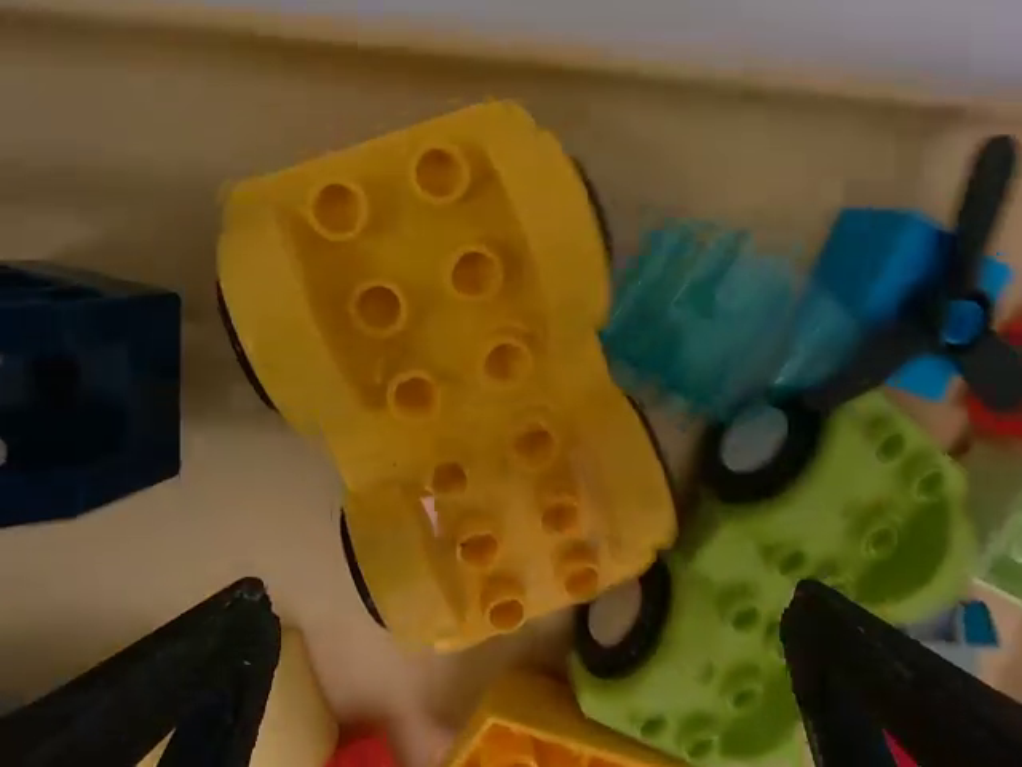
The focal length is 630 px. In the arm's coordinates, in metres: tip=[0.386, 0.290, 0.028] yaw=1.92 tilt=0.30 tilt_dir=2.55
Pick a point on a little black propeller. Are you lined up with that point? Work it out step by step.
Little black propeller: pixel (962, 304)
Going straight down, the gripper lands at: (496, 538)
Gap right in the image ≈ 0.095 m
Gap up in the image ≈ 0.041 m
Image right, in the arm's axes = (cos(yaw), sin(yaw)) = (cos(1.92), sin(1.92)) = (-0.342, 0.940)
Image up, in the arm's axes = (-sin(yaw), cos(yaw)) = (-0.940, -0.342)
Move = gap right × image right + gap up × image up = 0.095 × (-0.342, 0.940) + 0.041 × (-0.940, -0.342) = (-0.071, 0.075) m
Target = tip + move = (0.386, 0.290) + (-0.071, 0.075) = (0.315, 0.365) m
Distance to move = √((-0.071)² + 0.075²) = 0.103 m
Lined up (within 0.02 m)? 0.103 ≥ 0.02, so no
